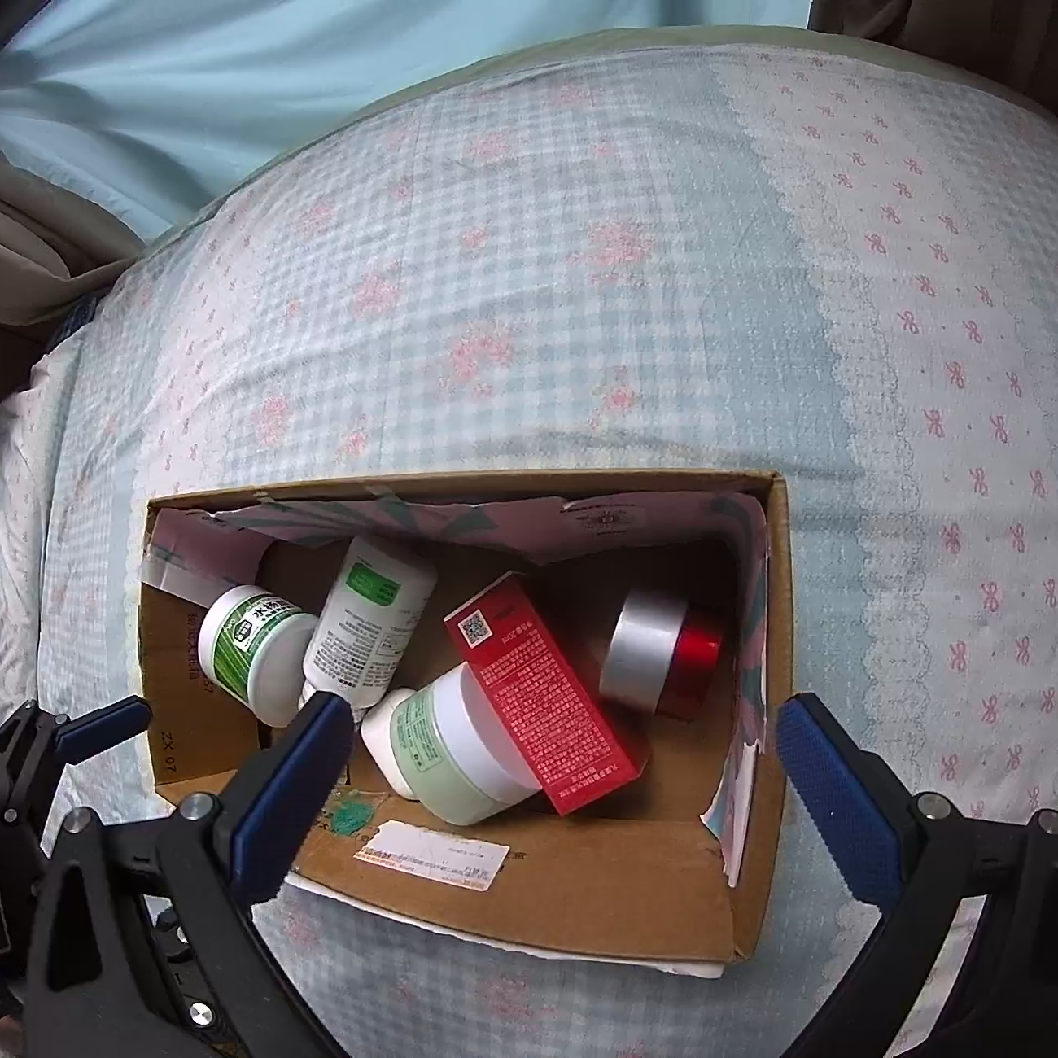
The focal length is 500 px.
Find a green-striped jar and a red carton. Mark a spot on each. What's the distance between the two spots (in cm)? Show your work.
Green-striped jar: pixel (252, 644), depth ≈ 22.0 cm
Red carton: pixel (549, 701), depth ≈ 20.0 cm
Difference across the image ≈ 15.5 cm
Depth difference = 22.0 − 20.0 = 2.0 cm
Distance = √(difference across the image² + depth difference²) = √(15.5² + 2.0²) = 15.6 cm
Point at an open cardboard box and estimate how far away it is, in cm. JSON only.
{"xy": [602, 880], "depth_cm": 17.2}
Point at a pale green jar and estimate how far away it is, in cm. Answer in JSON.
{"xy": [452, 754], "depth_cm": 18.9}
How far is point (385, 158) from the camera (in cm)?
31.6
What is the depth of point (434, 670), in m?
0.254
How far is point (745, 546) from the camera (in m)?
0.182
